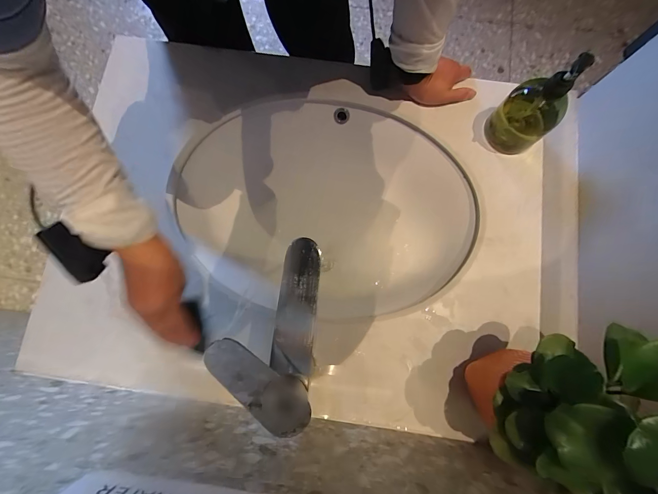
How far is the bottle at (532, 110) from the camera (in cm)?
44.9
